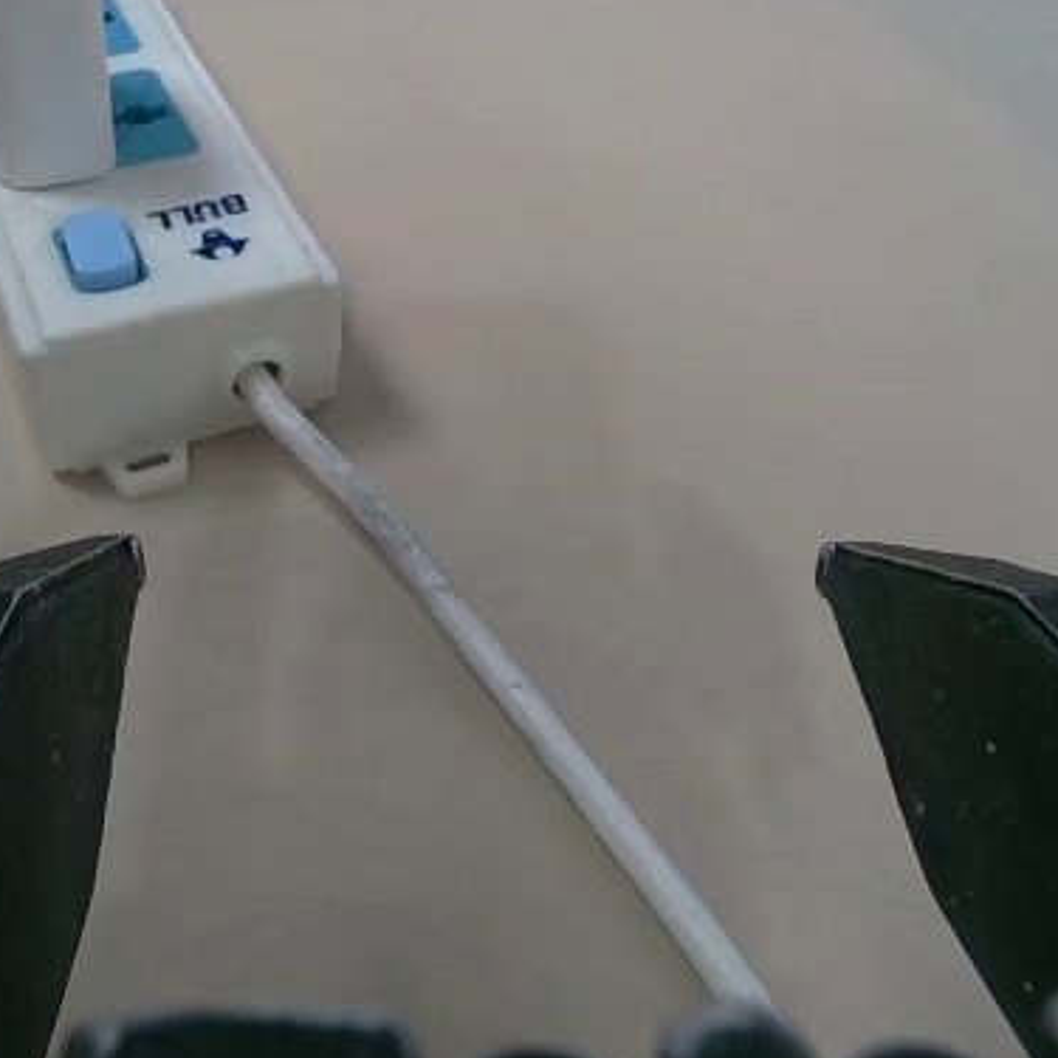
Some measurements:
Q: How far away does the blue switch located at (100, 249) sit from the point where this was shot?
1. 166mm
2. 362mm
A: 1
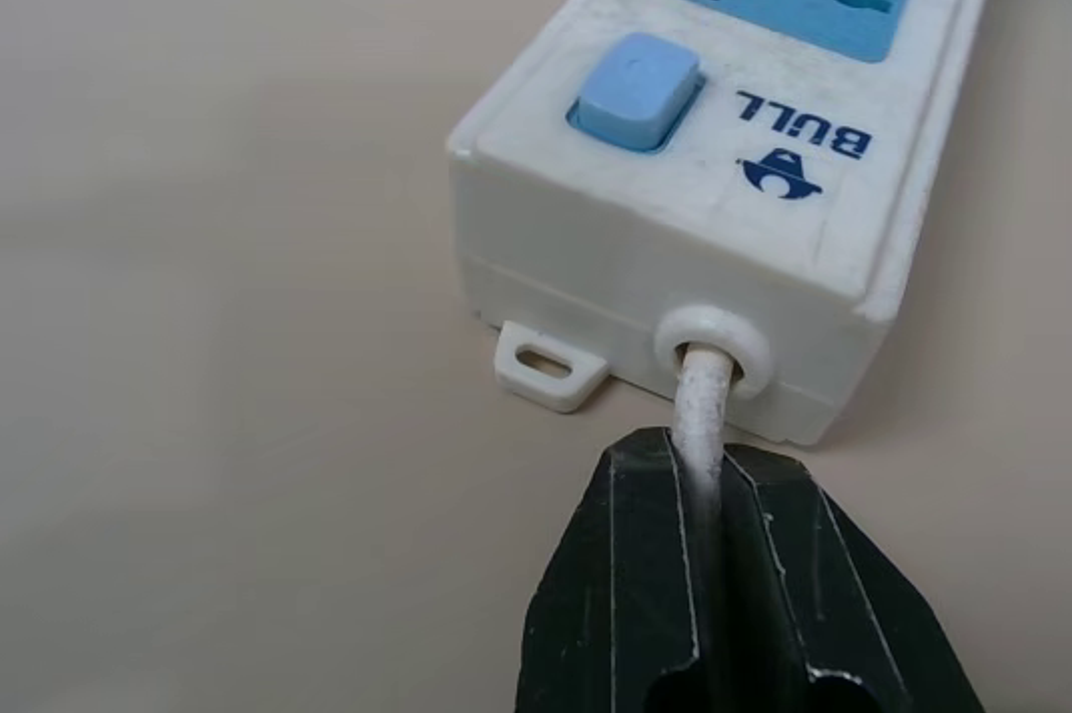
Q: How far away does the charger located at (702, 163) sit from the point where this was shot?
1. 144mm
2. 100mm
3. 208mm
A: 2
